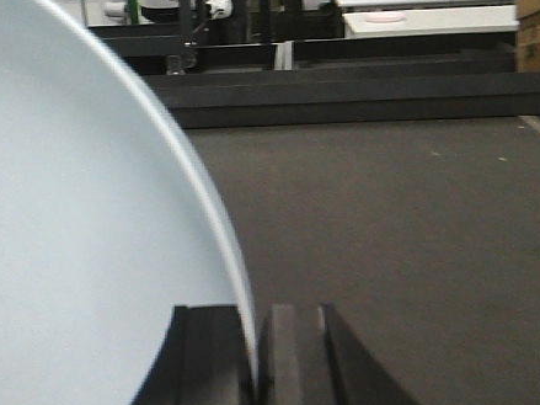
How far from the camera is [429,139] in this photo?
3.408 ft

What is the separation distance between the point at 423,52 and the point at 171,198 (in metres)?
1.932

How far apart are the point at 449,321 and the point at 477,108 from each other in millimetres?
641

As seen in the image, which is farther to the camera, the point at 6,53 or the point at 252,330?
the point at 6,53

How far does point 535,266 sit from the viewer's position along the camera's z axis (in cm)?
65.8

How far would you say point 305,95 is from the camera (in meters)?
1.126

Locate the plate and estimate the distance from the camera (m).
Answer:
[16,252], 0.149 m

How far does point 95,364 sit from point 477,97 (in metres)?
1.078

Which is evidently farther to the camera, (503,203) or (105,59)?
(503,203)

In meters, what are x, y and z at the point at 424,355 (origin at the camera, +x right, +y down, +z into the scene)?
(0.134, 0.132, 0.542)

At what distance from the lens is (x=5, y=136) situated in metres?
0.147

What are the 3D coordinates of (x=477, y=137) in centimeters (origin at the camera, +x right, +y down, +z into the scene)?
(34.5, -10.9, 103.0)

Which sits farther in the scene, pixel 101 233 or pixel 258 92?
pixel 258 92

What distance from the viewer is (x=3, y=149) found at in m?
0.148

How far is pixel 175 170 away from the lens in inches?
5.24

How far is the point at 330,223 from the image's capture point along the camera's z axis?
0.770 metres

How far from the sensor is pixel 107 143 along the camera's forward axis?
13.9 centimetres

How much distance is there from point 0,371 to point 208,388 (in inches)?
3.40
